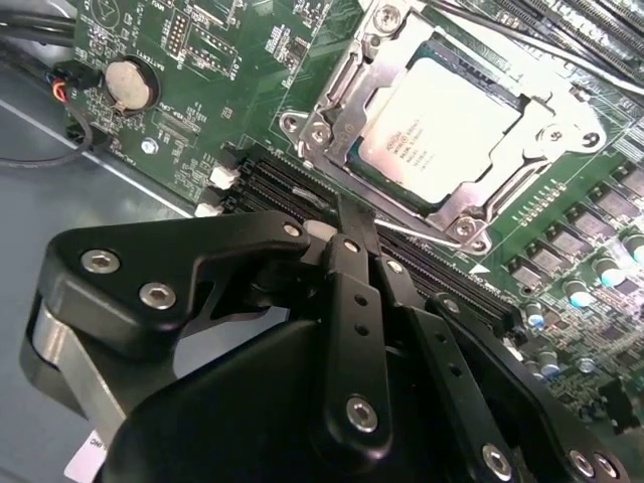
Query: Straight-line distance, the spot at pixel (x=440, y=395) to the spot at pixel (x=440, y=36) (metres)? Answer in JSON.
Result: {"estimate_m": 0.111}
Query: Straight-line distance, the spot at pixel (x=528, y=411) to the spot at pixel (x=346, y=228) (metres)? Answer in JSON.
Result: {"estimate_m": 0.074}
Query: Straight-line distance, the spot at pixel (x=52, y=50) to the spot at pixel (x=505, y=263) (metres)? Answer in JSON.
Result: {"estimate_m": 0.229}
Query: Could you figure out which of the spot at pixel (x=440, y=395) and the spot at pixel (x=346, y=228) is farther away? Answer in JSON.
Result: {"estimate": "spot at pixel (x=346, y=228)"}
Query: The spot at pixel (x=52, y=50) is how far from the camera (metres)? Answer in JSON.
Result: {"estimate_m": 0.185}
Query: Distance of the spot at pixel (x=440, y=36) from the lens (metres)? Answer in JSON.
Result: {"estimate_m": 0.129}
Query: Could you check which is nearer to the camera, the spot at pixel (x=505, y=263) or the spot at pixel (x=346, y=219)? Answer in JSON.
Result: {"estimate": "spot at pixel (x=346, y=219)"}
